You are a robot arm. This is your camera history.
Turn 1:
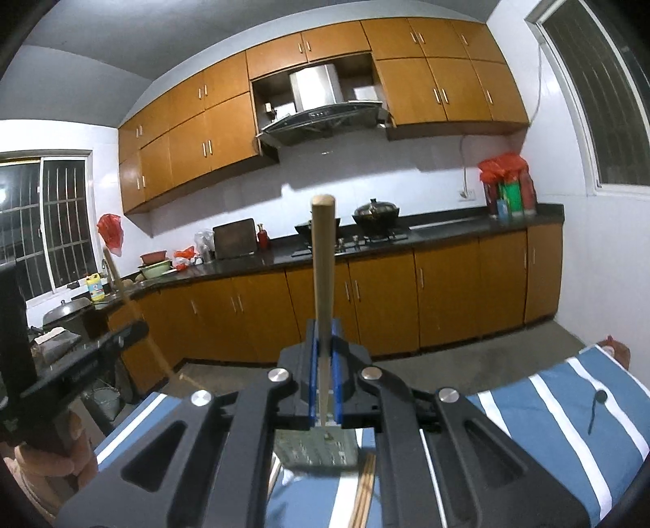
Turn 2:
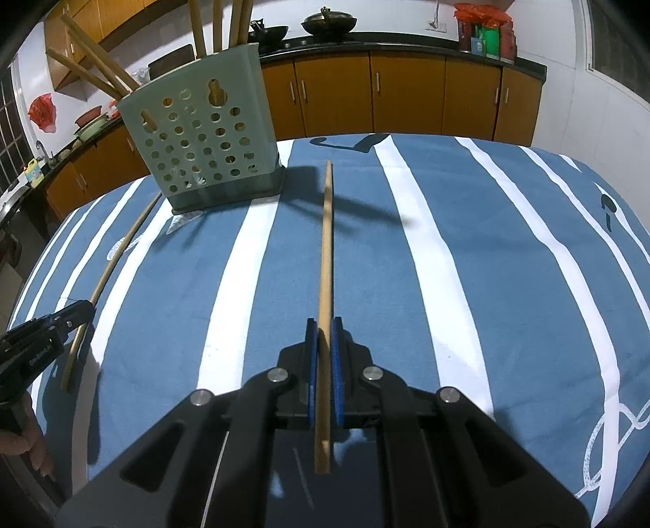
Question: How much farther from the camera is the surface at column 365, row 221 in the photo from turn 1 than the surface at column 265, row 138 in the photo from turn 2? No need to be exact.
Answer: 4 ft

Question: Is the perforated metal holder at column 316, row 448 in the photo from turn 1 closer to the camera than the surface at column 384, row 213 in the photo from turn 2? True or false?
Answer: False

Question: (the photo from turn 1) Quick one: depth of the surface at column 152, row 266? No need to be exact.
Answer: Roughly 6 ft

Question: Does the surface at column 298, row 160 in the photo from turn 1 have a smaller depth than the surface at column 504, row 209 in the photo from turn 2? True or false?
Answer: False

